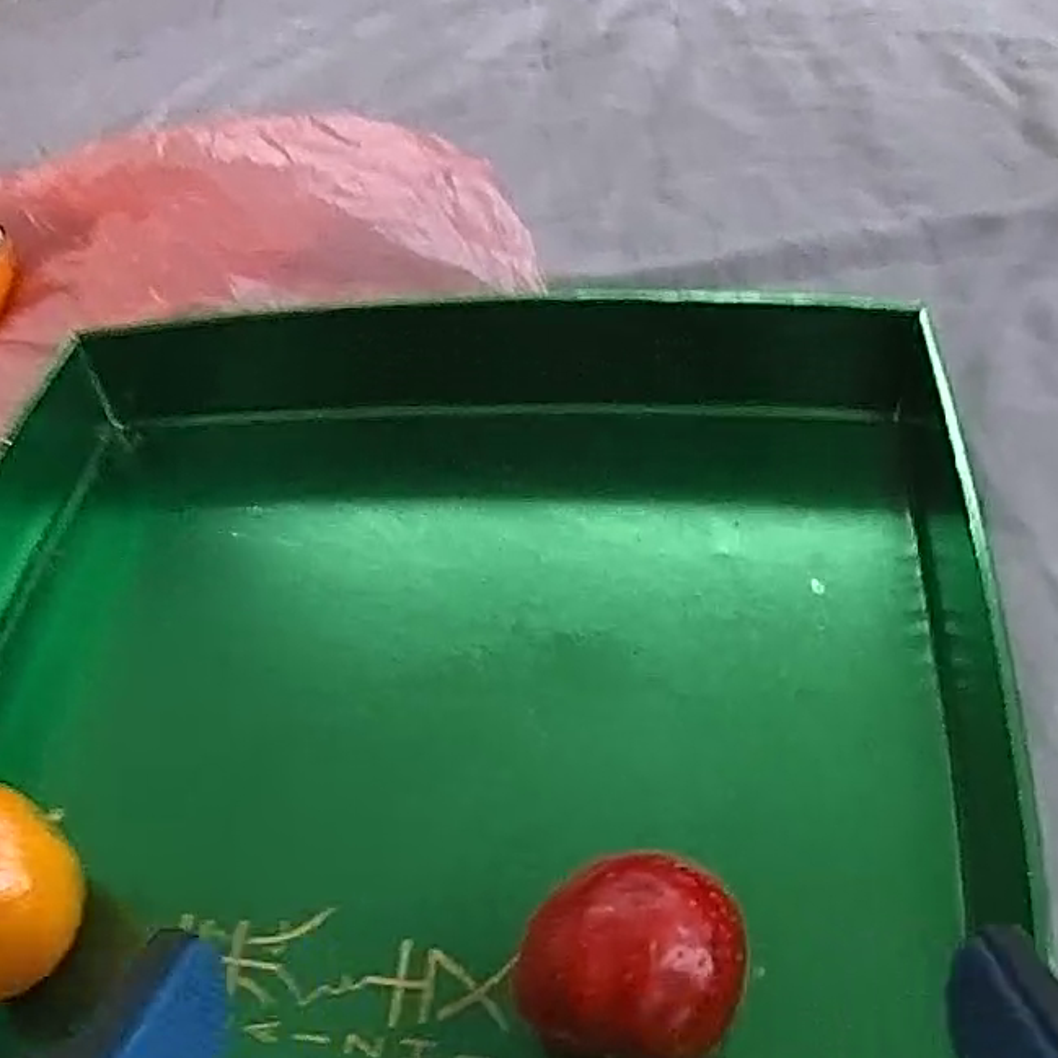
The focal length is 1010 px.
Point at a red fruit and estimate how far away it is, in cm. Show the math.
Position in the image: (638, 964)
Endpoints: (526, 925), (741, 996)
Size in pixels = sqrt((741 - 526)^2 + (996 - 925)^2) = 226 px
Actual size: about 3.2 cm
Distance = focal length * actual size / size in pixels = 1010 * 3.2 / 226 = 14.3 cm
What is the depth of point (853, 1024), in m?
0.147
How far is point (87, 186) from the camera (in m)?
0.331
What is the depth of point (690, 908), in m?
0.134
